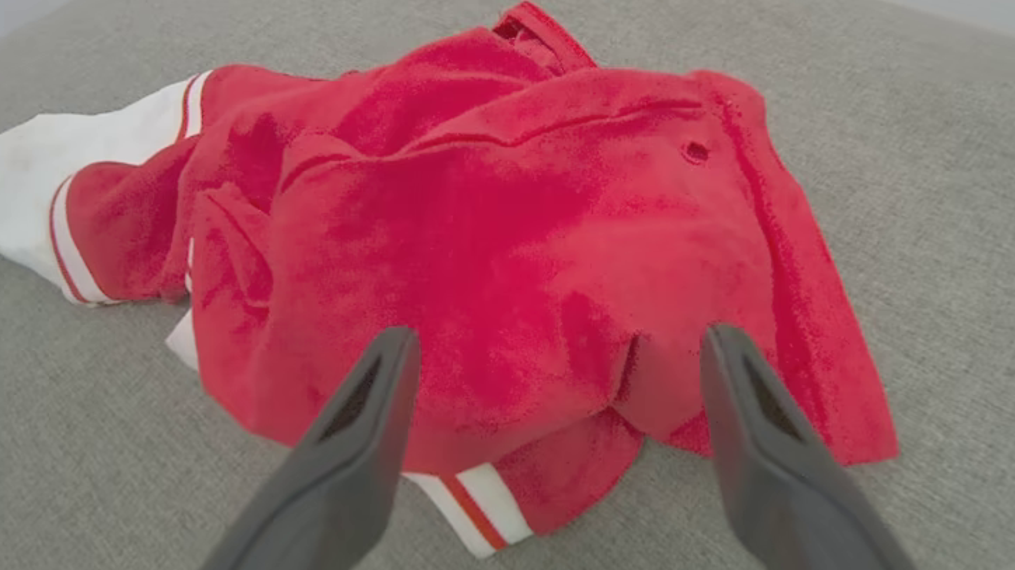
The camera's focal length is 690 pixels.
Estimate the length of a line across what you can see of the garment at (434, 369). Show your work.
Physical size ~ 14.0 cm
Edge pixels: (362, 74), (479, 554)
Size in pixels = sqrt((479 - 362)**2 + (554 - 74)**2) = 494 px
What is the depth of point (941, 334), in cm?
20.4
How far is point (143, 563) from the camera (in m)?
0.204
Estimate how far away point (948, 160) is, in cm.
25.4
